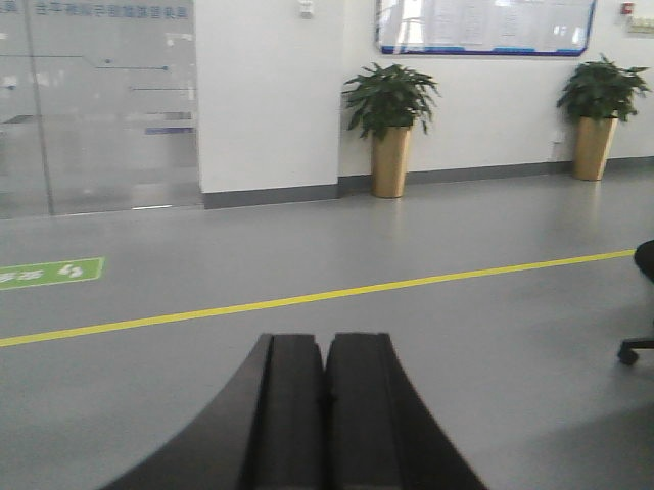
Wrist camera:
The picture puts the spot at x=593, y=76 at a depth of 418 cm.
When the spot at x=282, y=30 and the spot at x=485, y=157 are compared by camera distance, the farther is the spot at x=485, y=157.
The spot at x=561, y=276 appears at a camera distance of 238 cm.
The spot at x=186, y=68 and the spot at x=381, y=57 differ in depth, and the closer of them is the spot at x=186, y=68.
The straight-line distance between the spot at x=186, y=68 and the spot at x=561, y=276 is 238 cm.
Looking through the camera, the spot at x=384, y=458 is about 8 cm away.
